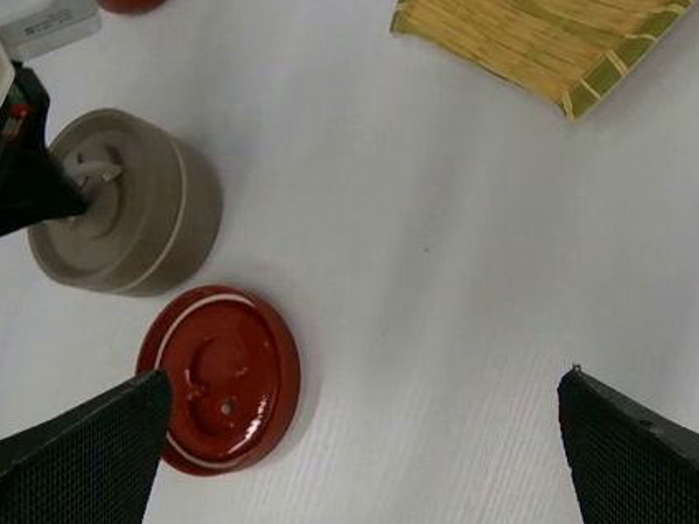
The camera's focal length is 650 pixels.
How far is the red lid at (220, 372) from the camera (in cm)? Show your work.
Actual size ≈ 11.7 cm
Edge pixels: (196, 288), (248, 465)
Apparent size = √((248 − 196)² + (465 − 288)²) = 184 px
Distance = focal length × actual size / apparent size = 650 × 11.7 / 184 = 41.3 cm
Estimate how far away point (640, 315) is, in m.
0.312
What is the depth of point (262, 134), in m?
0.429
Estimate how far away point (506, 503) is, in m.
0.325
